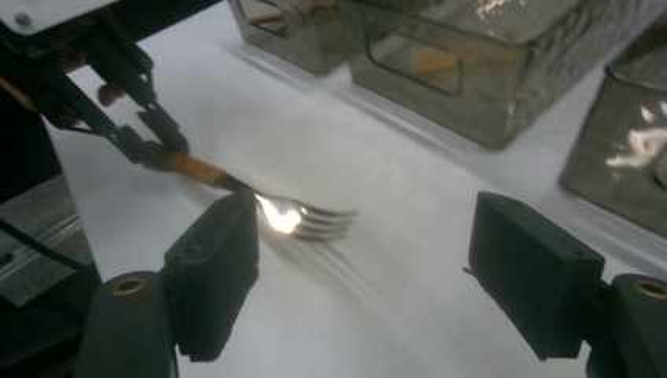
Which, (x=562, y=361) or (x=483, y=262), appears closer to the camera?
(x=483, y=262)

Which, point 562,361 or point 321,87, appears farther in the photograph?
point 321,87

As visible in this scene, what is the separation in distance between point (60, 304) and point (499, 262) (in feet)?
1.346

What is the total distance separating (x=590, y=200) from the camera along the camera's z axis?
190 millimetres

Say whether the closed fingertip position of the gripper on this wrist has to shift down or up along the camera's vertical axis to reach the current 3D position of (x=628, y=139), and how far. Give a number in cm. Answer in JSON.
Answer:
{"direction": "up", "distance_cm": 2.9}

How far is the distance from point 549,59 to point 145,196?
0.956 feet

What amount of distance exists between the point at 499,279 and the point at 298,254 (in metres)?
0.137

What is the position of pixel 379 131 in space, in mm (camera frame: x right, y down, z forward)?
(36, -44, 262)

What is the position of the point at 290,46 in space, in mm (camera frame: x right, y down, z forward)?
(-41, -136, 326)

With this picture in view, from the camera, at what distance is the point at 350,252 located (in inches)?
7.92

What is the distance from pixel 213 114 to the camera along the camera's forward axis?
0.319m

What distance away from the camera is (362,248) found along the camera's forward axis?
0.202 m

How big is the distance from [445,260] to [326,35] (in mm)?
218

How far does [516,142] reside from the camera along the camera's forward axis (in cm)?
23.1

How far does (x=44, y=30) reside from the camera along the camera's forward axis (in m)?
0.187

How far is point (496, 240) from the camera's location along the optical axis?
88 millimetres

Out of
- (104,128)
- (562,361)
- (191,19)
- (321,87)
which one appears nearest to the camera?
(562,361)

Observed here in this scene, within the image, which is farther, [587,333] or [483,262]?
[483,262]

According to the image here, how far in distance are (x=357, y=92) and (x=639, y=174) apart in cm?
20.1

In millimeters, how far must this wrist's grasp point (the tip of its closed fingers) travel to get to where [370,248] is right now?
94

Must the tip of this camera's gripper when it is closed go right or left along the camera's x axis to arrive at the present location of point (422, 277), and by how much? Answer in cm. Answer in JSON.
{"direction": "right", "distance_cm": 3.9}

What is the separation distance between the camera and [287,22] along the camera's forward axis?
302 mm

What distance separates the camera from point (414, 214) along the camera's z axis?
21.0cm

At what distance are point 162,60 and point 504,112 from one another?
1.259 ft

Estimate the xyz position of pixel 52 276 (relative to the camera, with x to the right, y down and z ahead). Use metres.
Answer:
(-0.870, 0.271, 1.054)

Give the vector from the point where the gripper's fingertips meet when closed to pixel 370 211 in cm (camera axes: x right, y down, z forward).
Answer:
(1.5, 0.8, 10.5)

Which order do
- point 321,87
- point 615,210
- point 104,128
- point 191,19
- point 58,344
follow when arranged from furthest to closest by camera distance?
1. point 191,19
2. point 321,87
3. point 58,344
4. point 104,128
5. point 615,210
